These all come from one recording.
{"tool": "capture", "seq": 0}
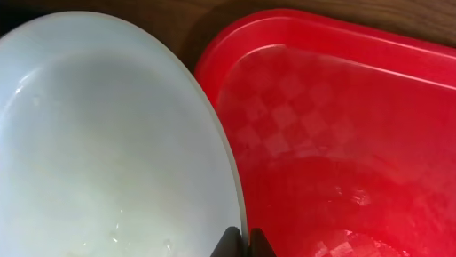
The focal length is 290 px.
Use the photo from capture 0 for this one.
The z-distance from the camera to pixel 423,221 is 161 mm.
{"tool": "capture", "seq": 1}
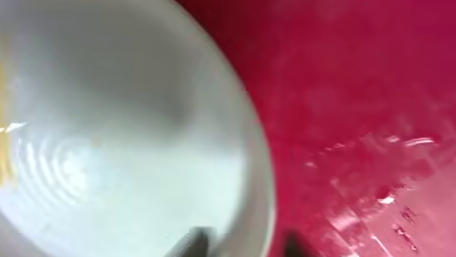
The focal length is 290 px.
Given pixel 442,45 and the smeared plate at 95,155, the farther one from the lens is the smeared plate at 95,155.
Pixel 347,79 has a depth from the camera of 109 mm.
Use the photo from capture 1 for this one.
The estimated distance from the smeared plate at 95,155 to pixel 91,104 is 22 mm.
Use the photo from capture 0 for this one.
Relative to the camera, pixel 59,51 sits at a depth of 144 mm.
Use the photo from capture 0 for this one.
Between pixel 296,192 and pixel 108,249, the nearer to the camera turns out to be pixel 108,249.
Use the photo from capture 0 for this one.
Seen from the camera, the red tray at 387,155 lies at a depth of 163 mm.
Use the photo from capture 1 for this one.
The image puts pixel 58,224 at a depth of 137 mm.
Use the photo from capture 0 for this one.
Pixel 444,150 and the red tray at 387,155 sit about 34 mm from each other.
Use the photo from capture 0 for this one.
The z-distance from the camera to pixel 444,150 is 161 mm.
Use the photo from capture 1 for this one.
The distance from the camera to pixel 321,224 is 132 mm.
